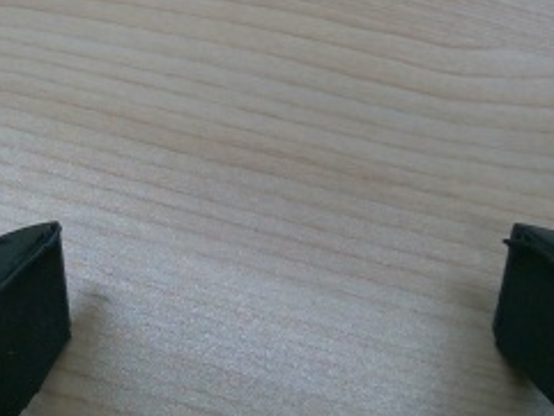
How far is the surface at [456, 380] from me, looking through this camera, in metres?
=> About 0.100 m.
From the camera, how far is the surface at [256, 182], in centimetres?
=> About 11.7 cm.
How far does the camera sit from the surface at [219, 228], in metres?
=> About 0.111 m.
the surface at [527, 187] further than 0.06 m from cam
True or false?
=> True.
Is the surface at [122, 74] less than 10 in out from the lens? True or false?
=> True.
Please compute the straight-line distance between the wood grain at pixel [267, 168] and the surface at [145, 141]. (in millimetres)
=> About 31 mm.
